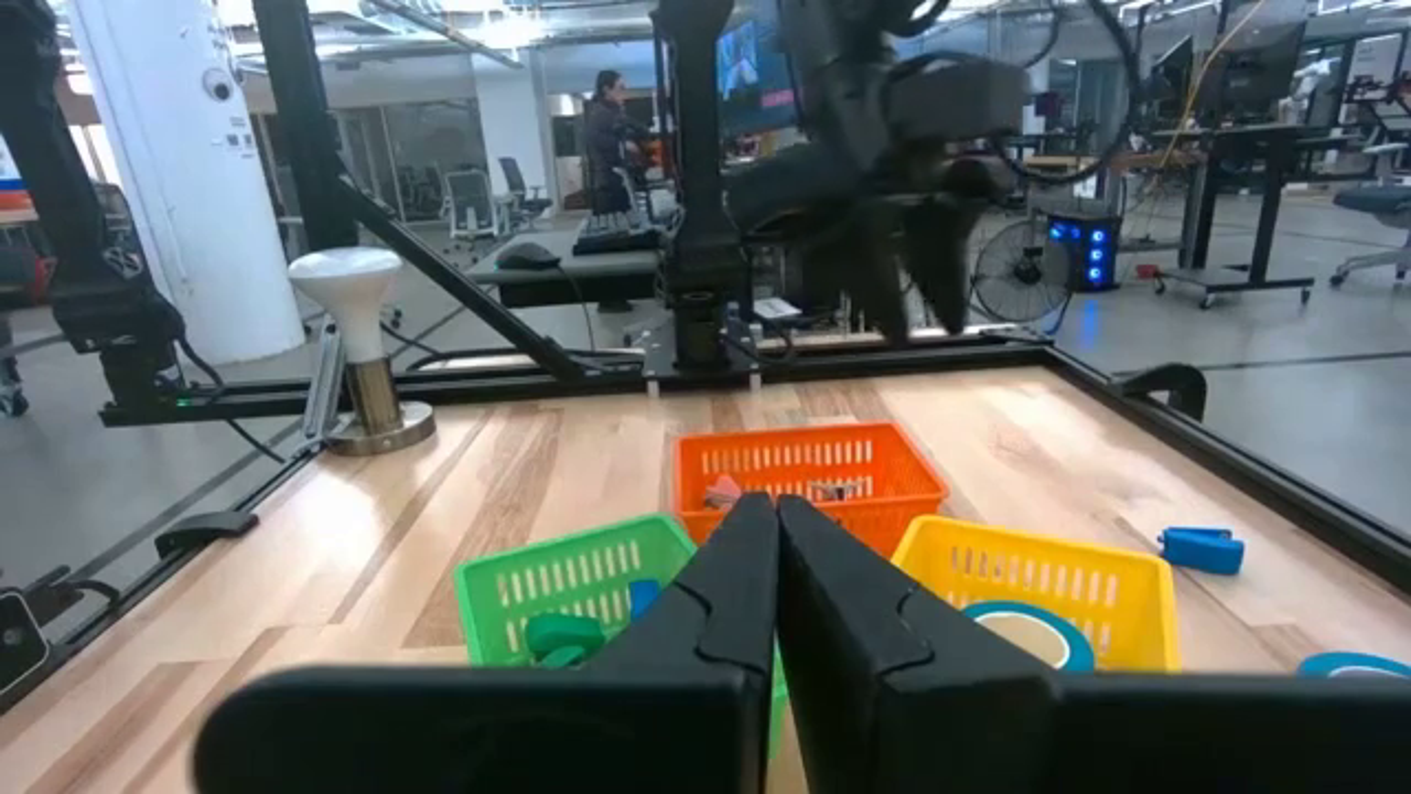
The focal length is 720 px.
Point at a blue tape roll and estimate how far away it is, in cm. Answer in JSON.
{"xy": [1017, 609], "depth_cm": 33.6}
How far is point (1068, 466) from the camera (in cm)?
53.6
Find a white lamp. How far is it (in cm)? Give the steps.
Pixel: (340, 276)
Edge pixels: (341, 251), (382, 450)
Span in the image = sqrt((382 - 341)**2 + (450 - 251)**2) = 203 px
True span ~ 17.8 cm
Distance from the camera = focal length * true span / span in the image = 720 * 17.8 / 203 = 63.1 cm
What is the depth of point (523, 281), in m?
1.127
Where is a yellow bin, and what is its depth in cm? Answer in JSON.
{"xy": [1105, 585], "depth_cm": 32.8}
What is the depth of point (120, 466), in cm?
256.7
